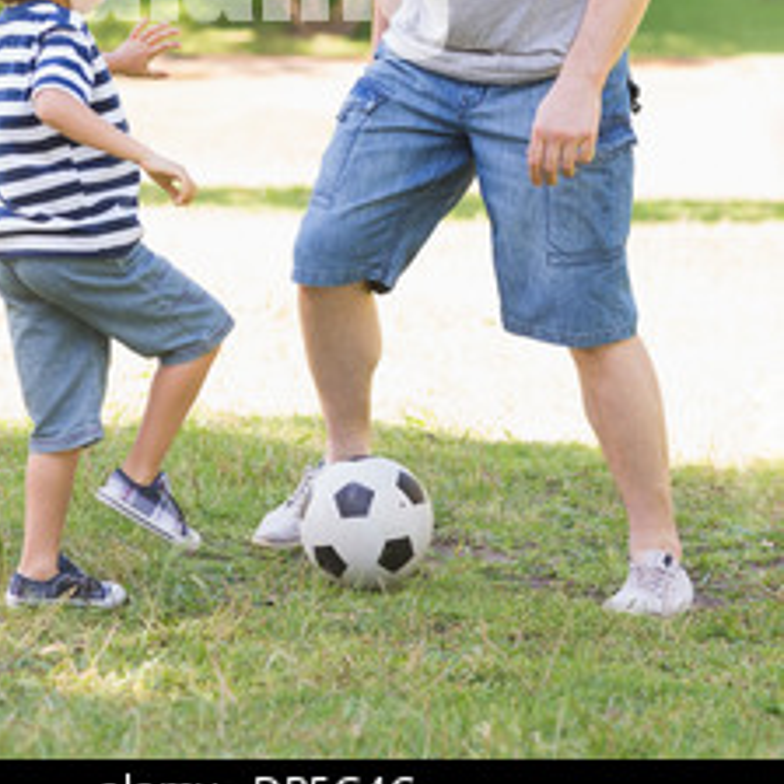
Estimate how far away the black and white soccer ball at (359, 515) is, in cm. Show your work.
Endpoints: (301, 522), (434, 522)
Actual span ~ 26.8 cm
Span in pixels = 434 - 301 = 133 px
Focal length ~ 4290 px
Depth = focal length * actual span / span in pixels = 4290 * 26.8 / 133 = 864.5 cm
